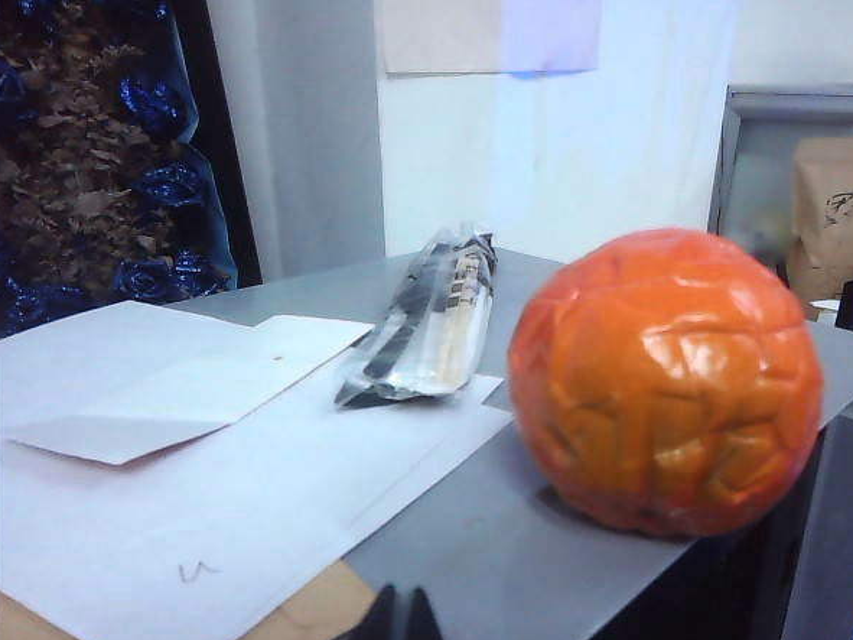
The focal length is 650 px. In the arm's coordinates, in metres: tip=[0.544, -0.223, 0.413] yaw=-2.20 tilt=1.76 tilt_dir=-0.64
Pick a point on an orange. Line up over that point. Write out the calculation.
Orange: pixel (664, 380)
Spot straight below the gripper: below the image
Offset right in the image ≈ 0.050 m
Offset up in the image ≈ 0.048 m
Image right, in the arm's axes = (cos(yaw), sin(yaw)) = (cos(-2.20), sin(-2.20)) = (-0.589, -0.808)
Image up, in the arm's axes = (-sin(yaw), cos(yaw)) = (0.808, -0.589)
Move = offset right * image right + offset up * image up = 0.050 * (-0.589, -0.808) + 0.048 * (0.808, -0.589) = (0.009, -0.069) m
Target = tip + move = (0.544, -0.223) + (0.009, -0.069) = (0.553, -0.292) m
Distance to move = sqrt(0.009^2 + (-0.069)^2) = 0.070 m
Lined up before the move (within 0.02 m)? 0.070 >= 0.02, so no
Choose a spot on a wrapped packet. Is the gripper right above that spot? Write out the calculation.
Wrapped packet: pixel (425, 318)
Spot straight below the gripper: below the image
Offset right in the image ≈ -0.013 m
Offset up in the image ≈ 0.206 m
Image right, in the arm's axes = (cos(yaw), sin(yaw)) = (cos(-2.20), sin(-2.20)) = (-0.589, -0.808)
Image up, in the arm's axes = (-sin(yaw), cos(yaw)) = (0.808, -0.589)
Move = offset right * image right + offset up * image up = -0.013 * (-0.589, -0.808) + 0.206 * (0.808, -0.589) = (0.174, -0.111) m
Target = tip + move = (0.544, -0.223) + (0.174, -0.111) = (0.718, -0.334) m
Distance to move = sqrt(0.174^2 + (-0.111)^2) = 0.206 m
Lined up (within 0.02 m)? 0.206 >= 0.02, so no
